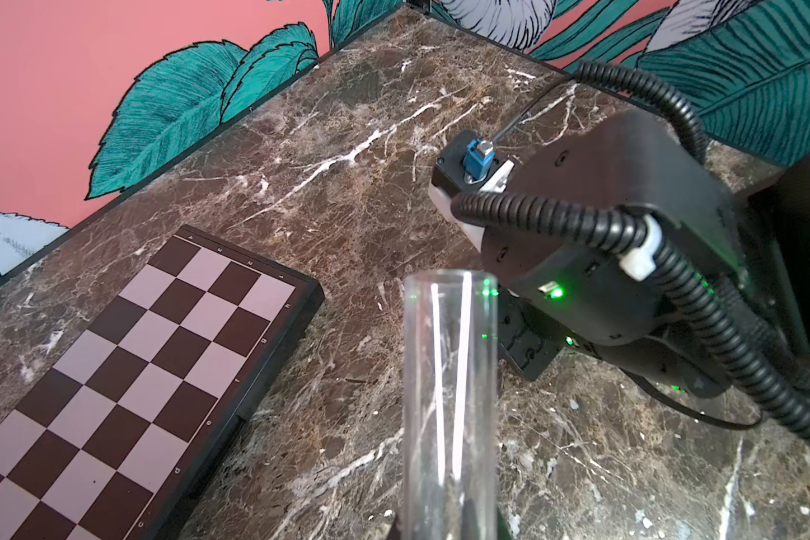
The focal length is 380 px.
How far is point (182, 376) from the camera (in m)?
0.278
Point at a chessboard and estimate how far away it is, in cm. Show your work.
Position in the image: (114, 416)
Edge pixels: (17, 403), (189, 512)
Apparent size = √((189 − 17)² + (512 − 403)²) = 204 px
Actual size ≈ 14.6 cm
Distance = focal length × actual size / apparent size = 380 × 14.6 / 204 = 27.2 cm
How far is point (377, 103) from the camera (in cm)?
47.2
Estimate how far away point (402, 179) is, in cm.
41.4
